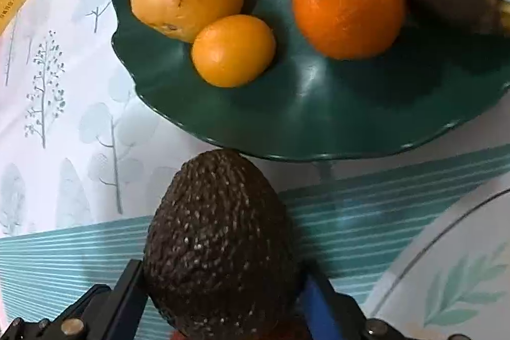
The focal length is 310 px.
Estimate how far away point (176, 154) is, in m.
0.17
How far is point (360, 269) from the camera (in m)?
0.12
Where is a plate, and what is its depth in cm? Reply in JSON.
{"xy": [324, 120], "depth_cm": 11.2}
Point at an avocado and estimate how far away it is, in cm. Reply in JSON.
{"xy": [222, 251], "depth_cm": 9.2}
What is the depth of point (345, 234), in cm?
12.2
